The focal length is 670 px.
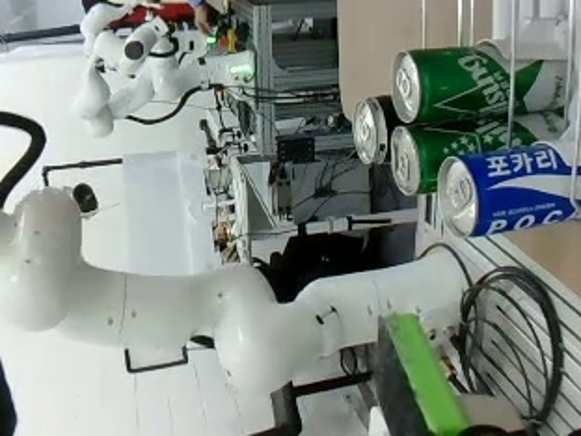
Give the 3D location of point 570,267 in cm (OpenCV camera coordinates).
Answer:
(23.7, 4.5, 53.6)

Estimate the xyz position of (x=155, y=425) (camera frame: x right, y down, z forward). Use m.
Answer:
(-0.674, 1.073, 3.295)

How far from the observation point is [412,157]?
479 mm

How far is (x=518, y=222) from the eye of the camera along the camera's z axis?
0.41m

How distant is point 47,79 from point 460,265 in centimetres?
358.2

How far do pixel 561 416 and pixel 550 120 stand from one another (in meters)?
0.48

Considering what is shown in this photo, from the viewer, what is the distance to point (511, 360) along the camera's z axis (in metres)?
0.92

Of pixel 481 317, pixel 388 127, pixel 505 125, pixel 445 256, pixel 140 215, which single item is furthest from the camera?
pixel 140 215

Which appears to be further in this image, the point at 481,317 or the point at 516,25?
the point at 481,317

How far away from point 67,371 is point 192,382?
71.6cm

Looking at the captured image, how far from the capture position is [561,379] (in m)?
0.81

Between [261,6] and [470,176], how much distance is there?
206.0cm

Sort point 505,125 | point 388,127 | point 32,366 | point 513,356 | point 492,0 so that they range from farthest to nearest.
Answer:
point 32,366 > point 513,356 > point 492,0 > point 388,127 > point 505,125

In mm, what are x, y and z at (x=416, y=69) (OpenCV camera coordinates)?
(88, -101, 453)

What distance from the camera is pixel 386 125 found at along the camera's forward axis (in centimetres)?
53.0

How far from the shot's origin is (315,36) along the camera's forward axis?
114.03 inches

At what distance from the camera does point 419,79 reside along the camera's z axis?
45.1 centimetres

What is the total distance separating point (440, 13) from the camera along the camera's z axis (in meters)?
0.70

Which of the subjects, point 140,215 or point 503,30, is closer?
point 503,30

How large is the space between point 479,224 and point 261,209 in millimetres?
2663

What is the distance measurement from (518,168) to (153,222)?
3.09 m

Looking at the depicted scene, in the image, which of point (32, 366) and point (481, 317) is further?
point (32, 366)

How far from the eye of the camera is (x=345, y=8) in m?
1.00
